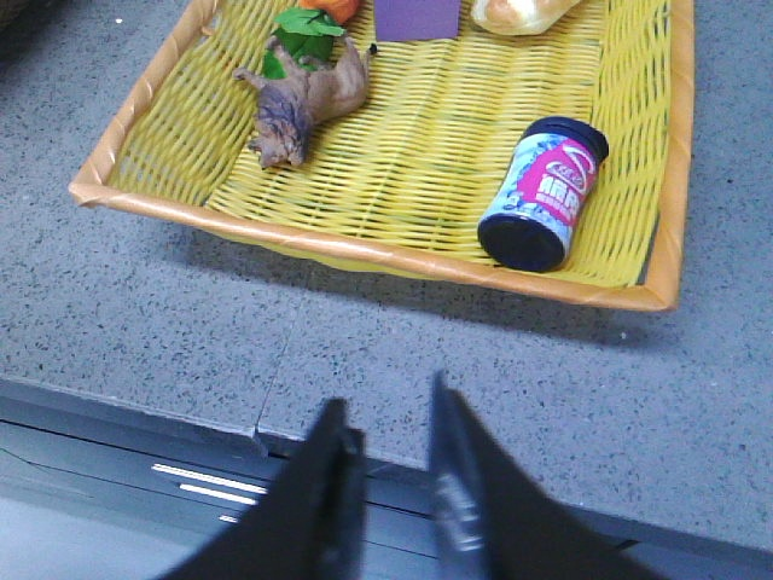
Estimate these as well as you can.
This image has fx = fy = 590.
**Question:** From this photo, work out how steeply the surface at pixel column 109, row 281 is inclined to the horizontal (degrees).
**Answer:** 0°

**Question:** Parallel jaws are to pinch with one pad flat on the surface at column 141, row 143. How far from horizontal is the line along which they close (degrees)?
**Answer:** 27°

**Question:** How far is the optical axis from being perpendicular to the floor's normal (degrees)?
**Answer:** 59°

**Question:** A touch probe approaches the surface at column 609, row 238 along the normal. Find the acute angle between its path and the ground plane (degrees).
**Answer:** 31°

